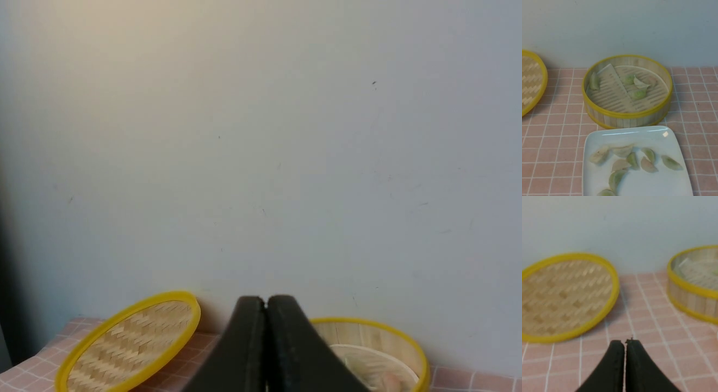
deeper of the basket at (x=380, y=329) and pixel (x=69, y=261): Pixel (x=69, y=261)
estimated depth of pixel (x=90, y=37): 75 cm
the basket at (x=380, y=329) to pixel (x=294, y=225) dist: 18 cm
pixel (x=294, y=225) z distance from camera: 69 cm
